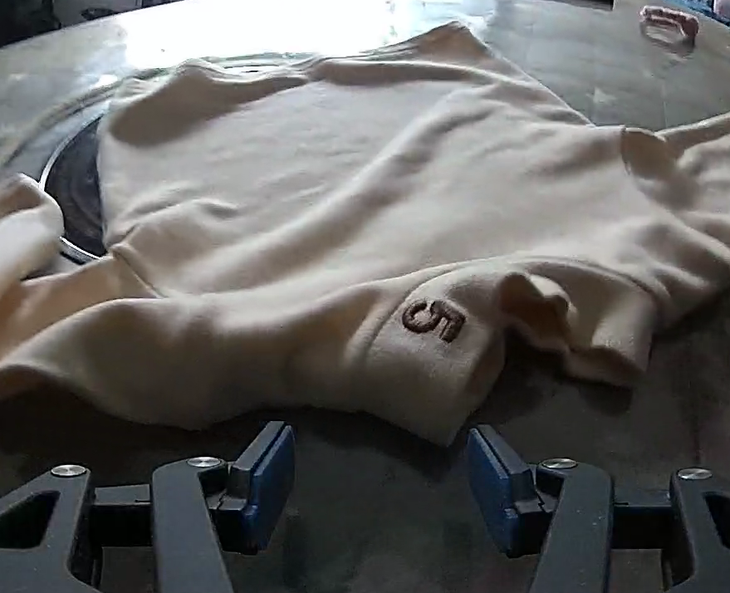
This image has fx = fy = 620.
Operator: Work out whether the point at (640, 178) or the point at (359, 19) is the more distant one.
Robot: point at (359, 19)
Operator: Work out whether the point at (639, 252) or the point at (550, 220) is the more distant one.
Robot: point at (550, 220)
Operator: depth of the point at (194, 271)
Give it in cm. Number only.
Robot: 24.3
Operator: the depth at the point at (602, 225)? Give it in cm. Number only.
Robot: 26.5
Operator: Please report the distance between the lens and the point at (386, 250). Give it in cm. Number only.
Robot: 25.3
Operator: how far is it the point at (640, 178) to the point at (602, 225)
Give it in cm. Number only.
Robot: 5.0
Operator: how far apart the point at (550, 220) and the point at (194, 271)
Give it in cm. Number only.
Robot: 15.8
